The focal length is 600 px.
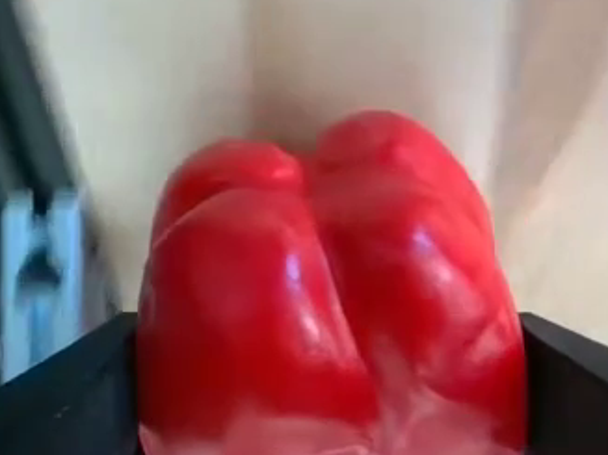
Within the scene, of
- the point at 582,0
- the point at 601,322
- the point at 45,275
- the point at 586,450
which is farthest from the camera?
the point at 601,322

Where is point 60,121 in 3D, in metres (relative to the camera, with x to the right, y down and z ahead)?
(-0.056, -0.024, 0.138)

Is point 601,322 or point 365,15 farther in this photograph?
point 601,322

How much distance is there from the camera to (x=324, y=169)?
10.1cm

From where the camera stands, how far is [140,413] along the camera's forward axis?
9.5 centimetres

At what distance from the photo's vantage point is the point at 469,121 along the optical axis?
139 mm

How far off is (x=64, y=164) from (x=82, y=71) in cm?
2.6

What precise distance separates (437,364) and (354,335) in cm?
1.3

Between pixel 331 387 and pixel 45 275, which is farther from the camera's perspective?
pixel 45 275

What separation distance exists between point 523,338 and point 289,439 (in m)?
0.04

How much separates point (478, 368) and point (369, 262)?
0.02m

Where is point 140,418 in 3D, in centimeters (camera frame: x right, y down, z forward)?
(-2.6, 3.1, 9.6)

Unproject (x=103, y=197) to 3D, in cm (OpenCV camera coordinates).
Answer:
(-5.0, -0.7, 15.0)

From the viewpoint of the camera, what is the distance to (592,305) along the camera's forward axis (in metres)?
0.17

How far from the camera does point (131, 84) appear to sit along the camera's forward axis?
132 millimetres

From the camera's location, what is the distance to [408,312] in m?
0.09

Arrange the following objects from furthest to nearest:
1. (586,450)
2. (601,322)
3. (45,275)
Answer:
(601,322) → (45,275) → (586,450)

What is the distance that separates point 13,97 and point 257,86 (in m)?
0.06

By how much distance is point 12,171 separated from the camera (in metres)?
0.15

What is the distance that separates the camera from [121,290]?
6.61 inches

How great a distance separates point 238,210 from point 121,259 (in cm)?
8.3

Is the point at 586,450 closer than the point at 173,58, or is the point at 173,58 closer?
the point at 586,450

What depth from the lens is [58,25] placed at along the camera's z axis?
12.4 centimetres
